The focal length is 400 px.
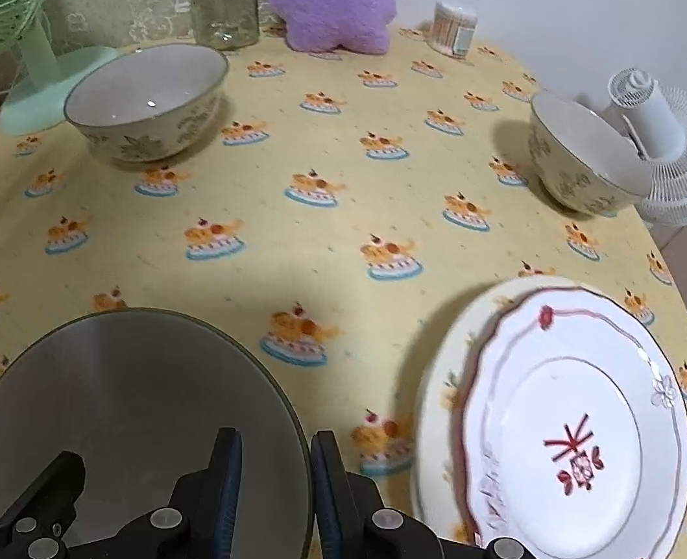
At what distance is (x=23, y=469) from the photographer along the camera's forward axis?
0.330 ft

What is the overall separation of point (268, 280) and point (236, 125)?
16.3cm

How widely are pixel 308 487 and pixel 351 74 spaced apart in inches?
15.73

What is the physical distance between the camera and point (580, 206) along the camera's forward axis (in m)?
0.29

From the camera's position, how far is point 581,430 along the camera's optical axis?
0.19 m

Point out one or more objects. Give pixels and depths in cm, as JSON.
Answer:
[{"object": "cream plate", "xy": [438, 389], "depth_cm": 17.4}, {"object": "red-patterned plate", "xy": [582, 435], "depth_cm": 18.7}, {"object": "large floral bowl", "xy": [146, 102], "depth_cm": 28.4}, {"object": "smaller floral bowl", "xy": [582, 163], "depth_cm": 25.0}]

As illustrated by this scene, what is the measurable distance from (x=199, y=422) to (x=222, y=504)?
63mm

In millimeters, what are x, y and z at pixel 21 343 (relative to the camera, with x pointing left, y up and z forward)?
(204, -34, 193)

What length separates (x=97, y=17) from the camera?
37.1 cm

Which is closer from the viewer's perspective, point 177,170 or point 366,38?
point 177,170

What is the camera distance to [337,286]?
0.24 meters

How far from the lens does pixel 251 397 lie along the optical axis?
11.9 cm

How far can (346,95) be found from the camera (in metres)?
0.36

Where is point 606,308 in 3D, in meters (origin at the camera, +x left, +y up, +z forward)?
(-0.160, -0.010, 0.204)

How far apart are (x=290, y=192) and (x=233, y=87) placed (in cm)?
16.2

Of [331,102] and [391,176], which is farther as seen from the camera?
[331,102]

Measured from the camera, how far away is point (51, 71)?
0.32 meters

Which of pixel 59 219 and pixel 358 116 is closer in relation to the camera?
pixel 59 219
